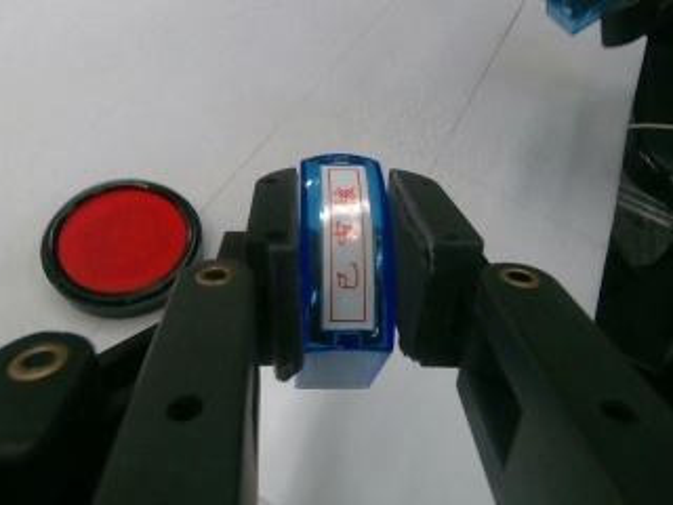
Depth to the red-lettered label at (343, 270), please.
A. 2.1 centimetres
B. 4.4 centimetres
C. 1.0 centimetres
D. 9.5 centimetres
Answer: D
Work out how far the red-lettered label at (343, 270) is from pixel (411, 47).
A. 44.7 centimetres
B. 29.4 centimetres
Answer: B
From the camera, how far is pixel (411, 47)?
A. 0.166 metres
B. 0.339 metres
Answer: B
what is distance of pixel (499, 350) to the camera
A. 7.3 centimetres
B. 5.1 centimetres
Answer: A
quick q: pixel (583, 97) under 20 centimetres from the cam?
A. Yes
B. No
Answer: B
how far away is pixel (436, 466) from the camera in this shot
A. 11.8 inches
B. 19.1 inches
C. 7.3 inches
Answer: C
